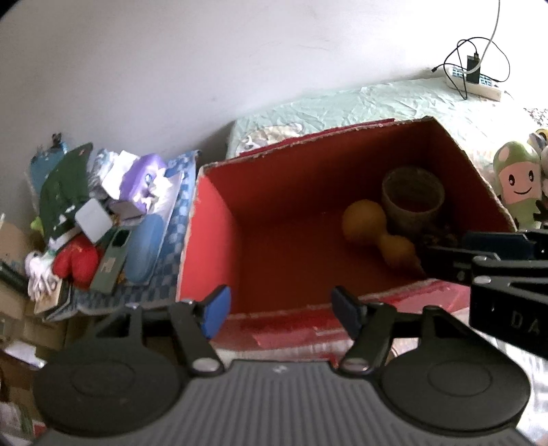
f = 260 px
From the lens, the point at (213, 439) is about 3.4 cm away.
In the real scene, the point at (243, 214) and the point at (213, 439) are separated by 34.9 cm, point to point.
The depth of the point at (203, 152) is 72.9 cm.
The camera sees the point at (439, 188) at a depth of 27.7 cm.
